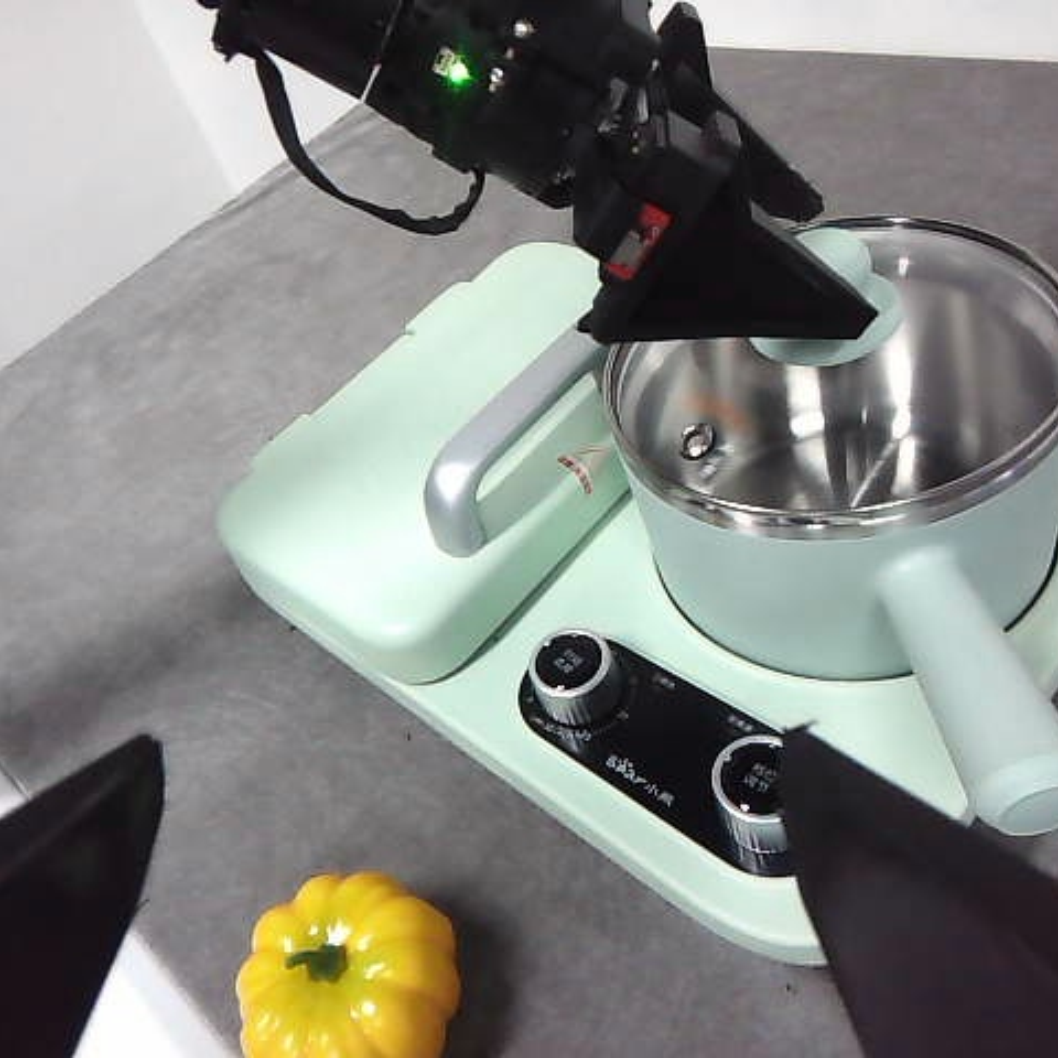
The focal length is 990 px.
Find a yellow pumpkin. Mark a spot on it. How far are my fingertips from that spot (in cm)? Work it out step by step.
Where the fingertips would meet: pixel (477, 764), depth ≈ 12.3 cm
Yellow pumpkin: pixel (347, 975), depth ≈ 35.6 cm
Forward = object depth - fingertip depth = 35.6 - 12.3 = 23.3 cm
Right of the fingertips ≈ -4.5 cm
Down from the fingertips ≈ 13.1 cm
Total distance = √(forward² + right² + down²) = √(23.3² + (-4.5)² + 13.1²) = 27.1 cm
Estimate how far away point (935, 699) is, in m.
0.288
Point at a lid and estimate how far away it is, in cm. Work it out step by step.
Pixel: (1008, 380)
Edge pixels: (669, 499), (1053, 276)
Size in the image = √((1053 - 669)² + (499 - 276)²) = 444 px
True size ≈ 14.8 cm
Depth = focal length × true size / size in the image = 990 × 14.8 / 444 = 33.0 cm
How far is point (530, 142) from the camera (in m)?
0.305
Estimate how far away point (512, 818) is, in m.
0.433
